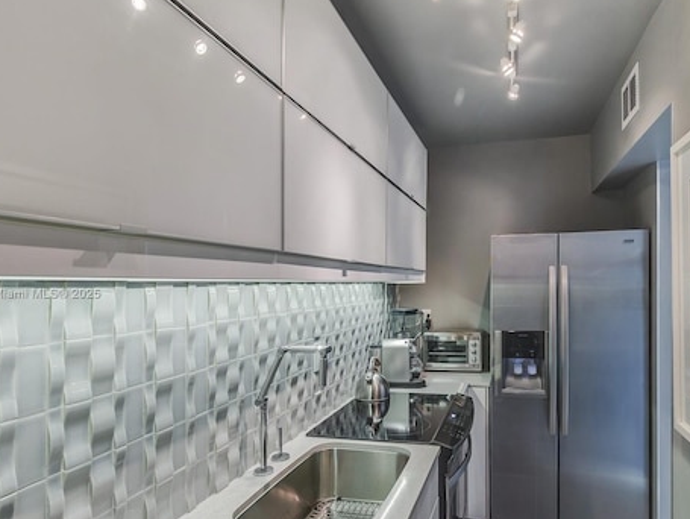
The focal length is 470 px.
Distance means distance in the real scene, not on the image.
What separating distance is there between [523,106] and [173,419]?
105 inches

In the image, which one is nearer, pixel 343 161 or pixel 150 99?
pixel 150 99

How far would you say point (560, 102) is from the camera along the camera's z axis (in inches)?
111

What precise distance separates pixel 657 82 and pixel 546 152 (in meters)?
1.70

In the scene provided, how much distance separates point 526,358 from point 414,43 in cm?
188

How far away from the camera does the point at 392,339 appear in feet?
9.88

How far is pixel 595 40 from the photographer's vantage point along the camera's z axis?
211 cm

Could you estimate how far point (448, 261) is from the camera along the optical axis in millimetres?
3674

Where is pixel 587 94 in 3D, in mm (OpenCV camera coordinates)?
(1438, -964, 2706)

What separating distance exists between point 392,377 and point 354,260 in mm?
1313

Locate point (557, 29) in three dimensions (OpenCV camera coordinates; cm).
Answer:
(93, -100, 204)

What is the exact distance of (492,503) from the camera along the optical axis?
276cm

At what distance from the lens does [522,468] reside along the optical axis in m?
2.72

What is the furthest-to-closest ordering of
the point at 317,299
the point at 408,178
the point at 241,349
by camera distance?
the point at 408,178
the point at 317,299
the point at 241,349

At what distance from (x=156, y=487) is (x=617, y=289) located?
2521mm

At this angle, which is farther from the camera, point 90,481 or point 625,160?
point 625,160

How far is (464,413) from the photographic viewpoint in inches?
86.7

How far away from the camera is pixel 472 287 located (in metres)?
3.59

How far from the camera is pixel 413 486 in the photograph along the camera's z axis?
1.36m

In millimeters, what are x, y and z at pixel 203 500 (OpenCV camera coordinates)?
(-392, 680, 1312)

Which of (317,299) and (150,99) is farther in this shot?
(317,299)

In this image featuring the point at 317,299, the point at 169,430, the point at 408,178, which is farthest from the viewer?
the point at 408,178

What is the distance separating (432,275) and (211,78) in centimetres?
293
